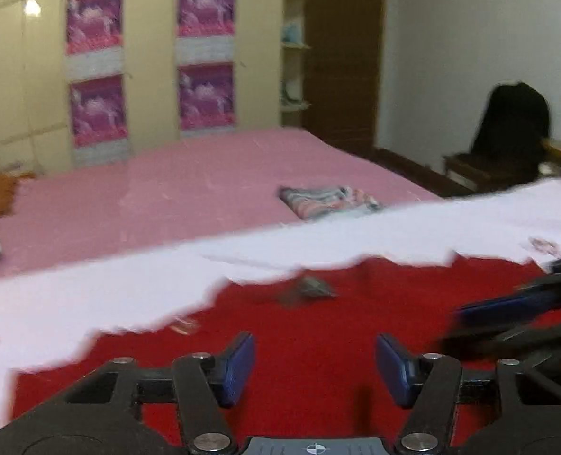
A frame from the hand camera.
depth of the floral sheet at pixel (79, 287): 0.28 metres
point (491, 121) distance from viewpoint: 2.04 metres
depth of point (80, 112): 2.00 metres
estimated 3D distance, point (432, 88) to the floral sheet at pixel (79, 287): 3.11 metres
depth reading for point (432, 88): 2.70 metres
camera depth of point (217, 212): 0.95 metres
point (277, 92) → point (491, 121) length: 1.53 metres
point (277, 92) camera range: 2.47 metres
